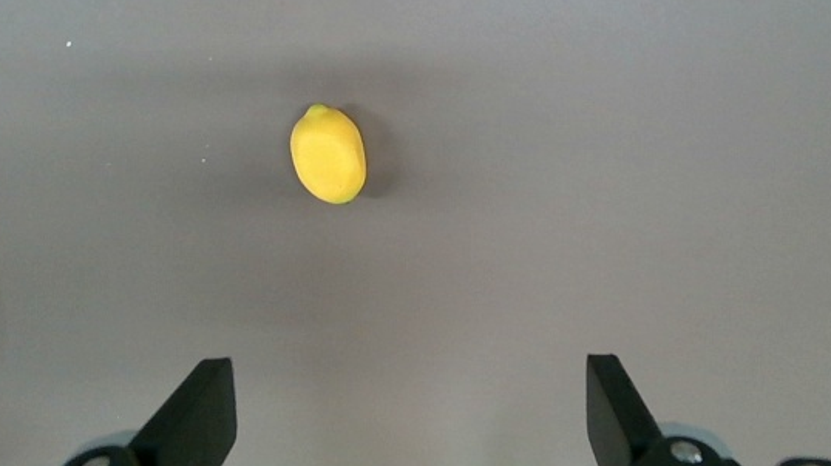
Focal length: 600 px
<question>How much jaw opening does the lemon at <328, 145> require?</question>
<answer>I'd say 6.1 centimeters.</answer>
